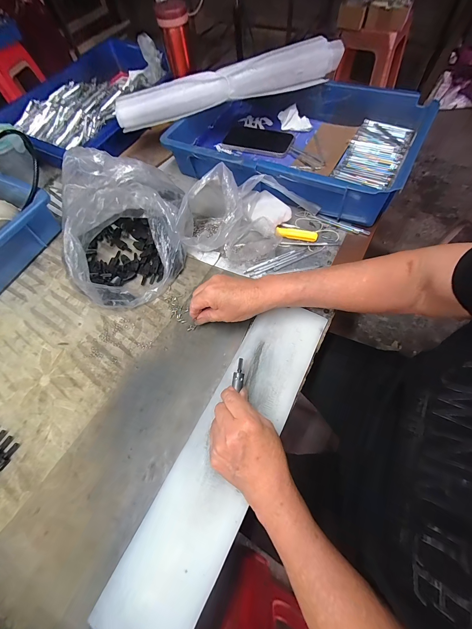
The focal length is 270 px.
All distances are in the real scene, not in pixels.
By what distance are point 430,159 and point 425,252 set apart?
145.7 cm

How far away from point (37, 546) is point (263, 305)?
0.37 meters

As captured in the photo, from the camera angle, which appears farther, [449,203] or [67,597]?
[449,203]

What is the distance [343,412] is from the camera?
44.7 cm

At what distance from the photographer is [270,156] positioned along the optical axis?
54.7 centimetres

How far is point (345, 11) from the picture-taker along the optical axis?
3.401 ft

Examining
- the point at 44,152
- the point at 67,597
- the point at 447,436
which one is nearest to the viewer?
the point at 447,436

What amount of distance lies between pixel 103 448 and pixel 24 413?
127 mm

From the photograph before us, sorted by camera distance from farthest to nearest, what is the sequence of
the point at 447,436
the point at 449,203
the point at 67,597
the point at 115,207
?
1. the point at 449,203
2. the point at 115,207
3. the point at 67,597
4. the point at 447,436

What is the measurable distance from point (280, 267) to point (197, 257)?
5.64 inches

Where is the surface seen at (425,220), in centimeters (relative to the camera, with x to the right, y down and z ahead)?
(82.7, -41.3, 116.9)

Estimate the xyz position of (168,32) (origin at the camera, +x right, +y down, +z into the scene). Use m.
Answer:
(-0.128, -0.539, 0.510)

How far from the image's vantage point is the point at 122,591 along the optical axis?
25.8 cm

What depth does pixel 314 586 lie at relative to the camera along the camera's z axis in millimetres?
224

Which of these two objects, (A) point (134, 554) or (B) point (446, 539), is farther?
(A) point (134, 554)

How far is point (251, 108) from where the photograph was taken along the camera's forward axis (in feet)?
2.00

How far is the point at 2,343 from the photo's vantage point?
41.3cm

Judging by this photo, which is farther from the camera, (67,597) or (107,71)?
(107,71)

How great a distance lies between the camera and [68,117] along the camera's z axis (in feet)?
1.76

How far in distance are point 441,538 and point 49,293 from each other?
21.96 inches

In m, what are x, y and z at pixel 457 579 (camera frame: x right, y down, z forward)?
(0.136, 0.163, 0.164)

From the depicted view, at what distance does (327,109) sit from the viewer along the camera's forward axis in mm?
543

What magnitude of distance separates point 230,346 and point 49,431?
0.849ft
